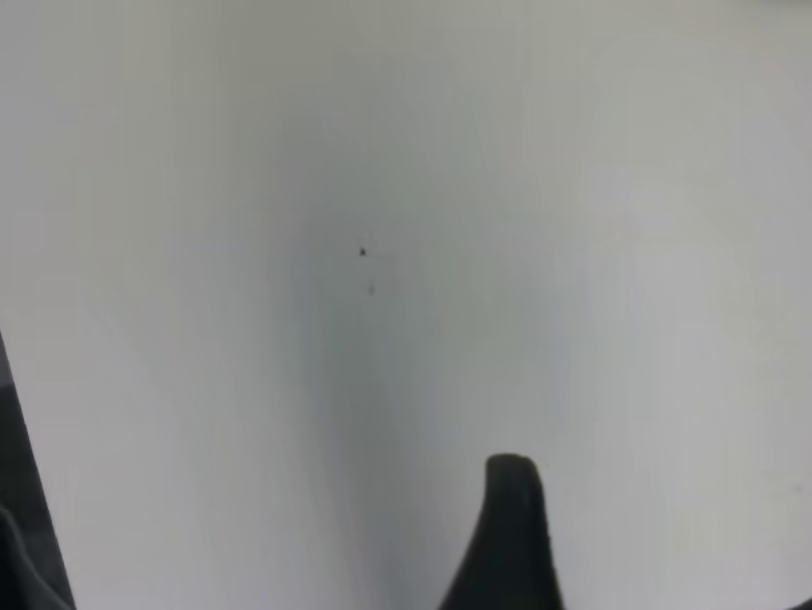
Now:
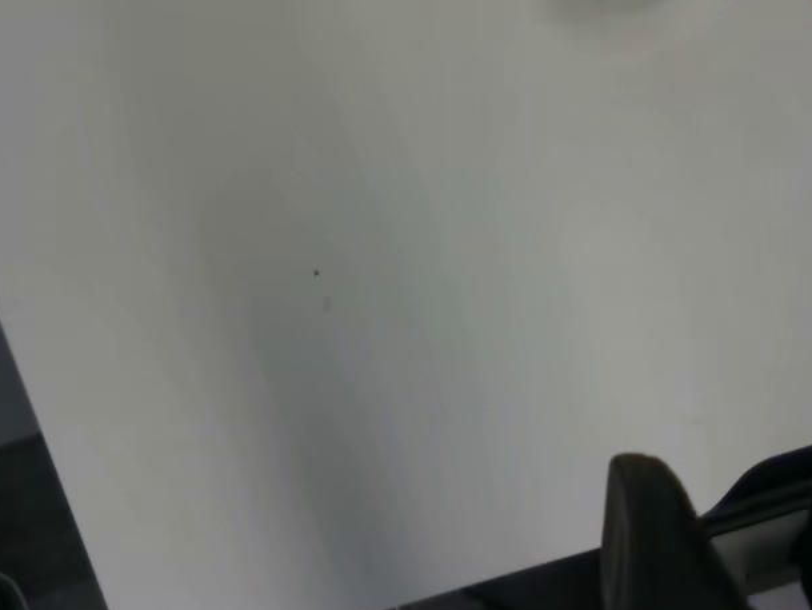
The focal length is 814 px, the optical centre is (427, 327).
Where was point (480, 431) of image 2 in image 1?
[537, 461]
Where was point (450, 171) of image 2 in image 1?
[544, 145]
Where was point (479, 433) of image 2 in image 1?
[536, 462]
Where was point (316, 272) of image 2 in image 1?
[367, 247]
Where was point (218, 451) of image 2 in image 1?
[226, 441]
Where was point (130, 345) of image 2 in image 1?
[138, 304]
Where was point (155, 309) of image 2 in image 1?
[172, 265]
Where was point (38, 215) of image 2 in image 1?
[48, 137]
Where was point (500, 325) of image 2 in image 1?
[579, 338]
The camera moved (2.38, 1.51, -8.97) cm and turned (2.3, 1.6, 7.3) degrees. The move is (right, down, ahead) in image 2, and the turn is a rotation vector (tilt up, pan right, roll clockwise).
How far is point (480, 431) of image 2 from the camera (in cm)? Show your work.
In image 1: (537, 461)
Lens distortion: small
Corrected for the turn = (537, 461) rotated by (-2.3, -1.6, -7.3) degrees = (533, 480)
Disparity in x = 533 - 480 = 53 px
Pixels from centre = 533 - 427 = 106 px
Depth = (focal length * move right - pixels from centre * move ahead) / disparity = (814 * 2.38 - 106 * (-8.97)) / 53 = (1937.32 - (-950.82)) / 53 = 2888.14 / 53 = 54.5 cm
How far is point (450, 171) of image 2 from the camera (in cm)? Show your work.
In image 1: (544, 145)
Lens distortion: small
Corrected for the turn = (544, 145) rotated by (-2.3, -1.6, -7.3) degrees = (498, 168)
Disparity in x = 498 - 450 = 48 px
Pixels from centre = 498 - 427 = 71 px
Depth = (focal length * move right - pixels from centre * move ahead) / disparity = (814 * 2.38 - 71 * (-8.97)) / 48 = (1937.32 - (-636.87)) / 48 = 2574.19 / 48 = 53.6 cm
